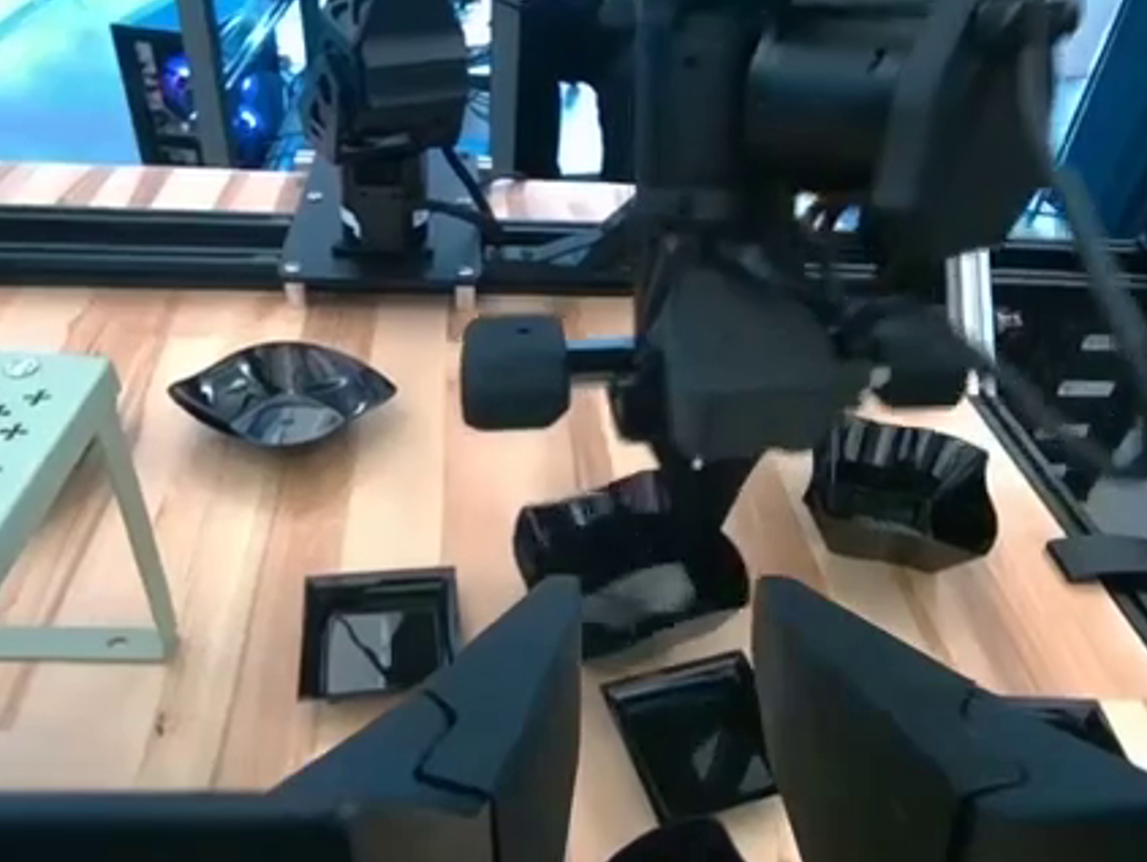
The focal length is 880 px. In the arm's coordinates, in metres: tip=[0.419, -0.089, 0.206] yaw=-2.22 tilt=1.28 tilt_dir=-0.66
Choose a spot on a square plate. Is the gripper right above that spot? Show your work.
Square plate: pixel (697, 727)
Spot straight below the gripper: below the image
Offset right in the image ≈ 0.036 m
Offset up in the image ≈ 0.136 m
Image right, in the arm's axes = (cos(yaw), sin(yaw)) = (cos(-2.22), sin(-2.22)) = (-0.605, -0.797)
Image up, in the arm's axes = (-sin(yaw), cos(yaw)) = (0.797, -0.605)
Move = offset right · image right + offset up · image up = 0.036 · (-0.605, -0.797) + 0.136 · (0.797, -0.605) = (0.087, -0.111) m
New position = tip + move = (0.419, -0.089) + (0.087, -0.111) = (0.506, -0.200) m
Distance to move = √(0.087² + (-0.111)²) = 0.141 m
Lined up (within 0.02 m)? 0.141 ≥ 0.02, so no
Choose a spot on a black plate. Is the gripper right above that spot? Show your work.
Black plate: pixel (629, 547)
Spot straight below the gripper: below the image
Offset right in the image ≈ 0.009 m
Offset up in the image ≈ 0.192 m
Image right, in the arm's axes = (cos(yaw), sin(yaw)) = (cos(-2.22), sin(-2.22)) = (-0.605, -0.797)
Image up, in the arm's axes = (-sin(yaw), cos(yaw)) = (0.797, -0.605)
Move = offset right · image right + offset up · image up = 0.009 · (-0.605, -0.797) + 0.192 · (0.797, -0.605) = (0.148, -0.123) m
New position = tip + move = (0.419, -0.089) + (0.148, -0.123) = (0.567, -0.212) m
Distance to move = √(0.148² + (-0.123)²) = 0.192 m
Lined up (within 0.02 m)? 0.192 ≥ 0.02, so no
